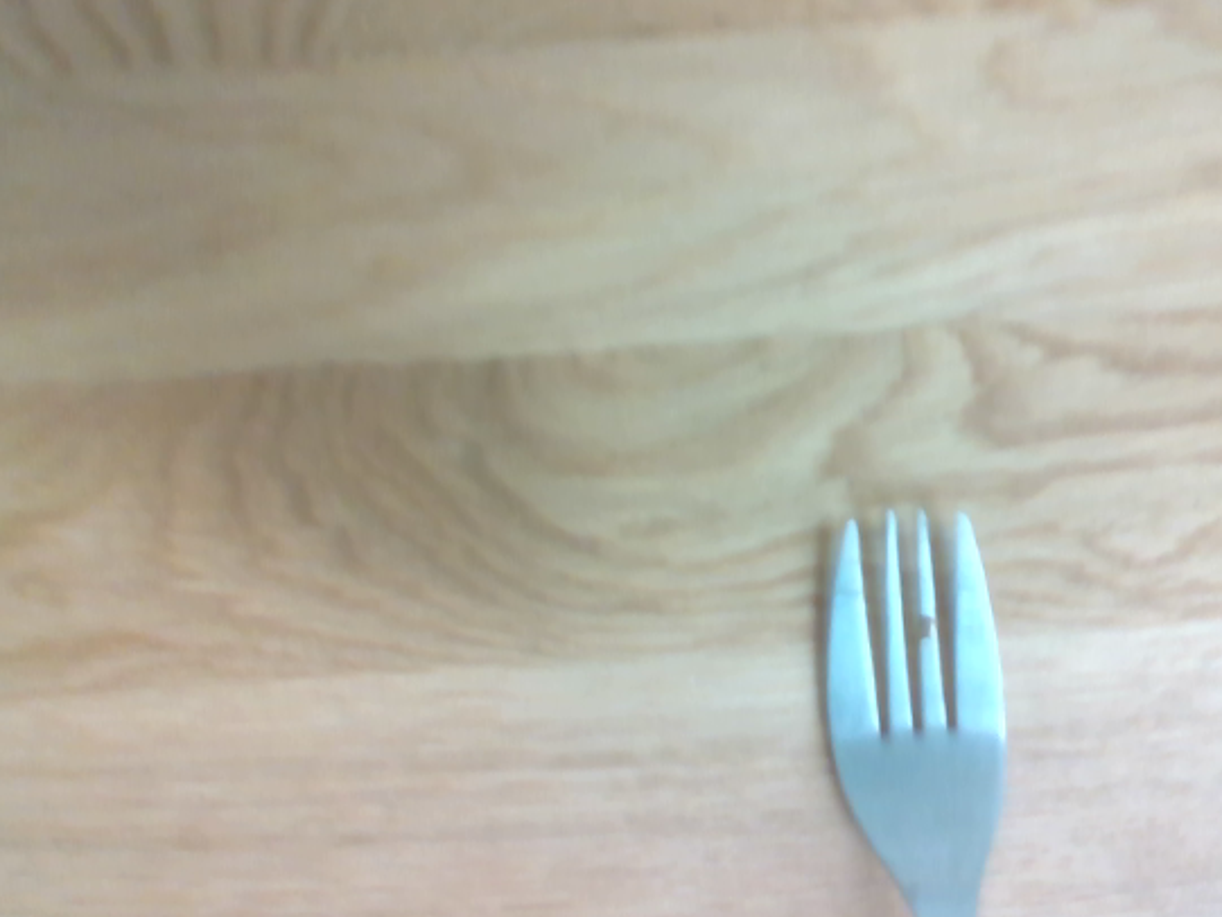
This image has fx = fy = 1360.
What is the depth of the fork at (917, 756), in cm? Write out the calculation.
Physical size ≈ 2.7 cm
Opposite edges: (834, 756), (1004, 756)
Size in the image = 1004 − 834 = 170 px
Distance from the camera = focal length × physical size / size in the image = 1360 × 2.7 / 170 = 21.6 cm
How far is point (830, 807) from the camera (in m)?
0.223
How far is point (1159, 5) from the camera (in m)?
0.225
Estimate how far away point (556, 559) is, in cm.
22.3
